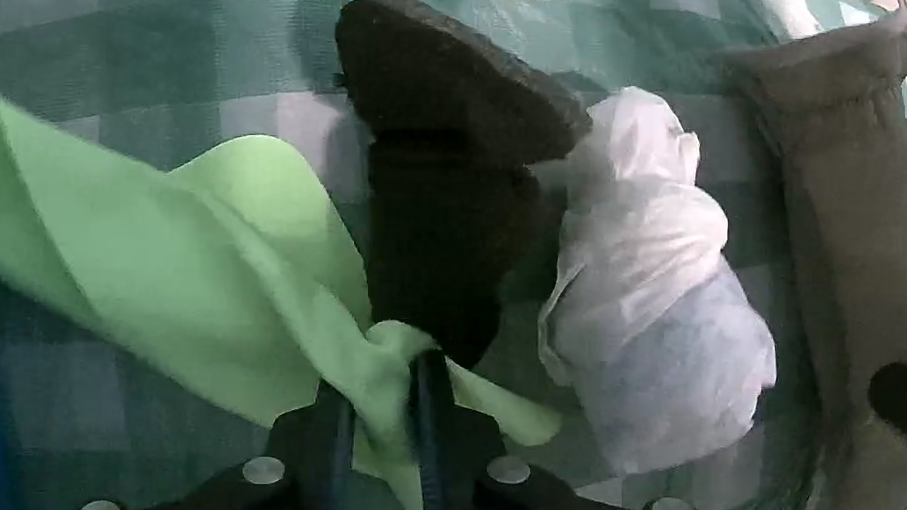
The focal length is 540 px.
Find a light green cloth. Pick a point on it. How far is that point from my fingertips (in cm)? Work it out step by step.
Where the fingertips would meet: pixel (377, 367), depth ≈ 13.1 cm
Light green cloth: pixel (172, 251), depth ≈ 11.1 cm
Ahead = object depth − fingertip depth = 11.1 − 13.1 = -2.0 cm
Right of the fingertips ≈ -4.5 cm
Down from the fingertips ≈ -3.0 cm
Straight-line distance = √(ahead² + right² + down²) = √((-2.0)² + (-4.5)² + (-3.0)²) = 5.8 cm
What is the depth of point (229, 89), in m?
0.132
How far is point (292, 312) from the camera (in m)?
0.107
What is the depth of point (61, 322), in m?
0.123
